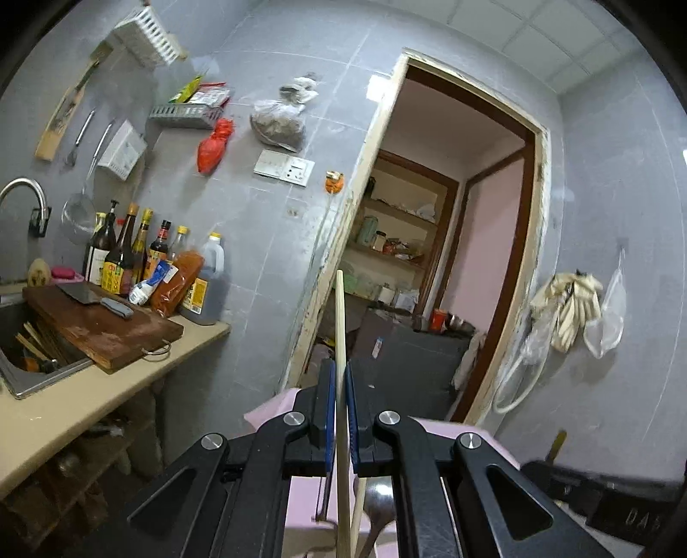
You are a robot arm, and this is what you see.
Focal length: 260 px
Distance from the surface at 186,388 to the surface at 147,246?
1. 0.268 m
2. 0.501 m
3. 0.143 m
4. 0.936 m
2.
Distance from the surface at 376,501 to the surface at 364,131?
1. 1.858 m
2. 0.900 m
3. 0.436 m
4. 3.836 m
2.
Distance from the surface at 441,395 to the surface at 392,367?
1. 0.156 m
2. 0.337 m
2.
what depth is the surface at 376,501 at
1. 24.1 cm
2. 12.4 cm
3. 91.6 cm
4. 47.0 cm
2.
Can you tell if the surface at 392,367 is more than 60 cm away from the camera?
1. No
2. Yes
2.
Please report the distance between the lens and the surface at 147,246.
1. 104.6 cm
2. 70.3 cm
2.
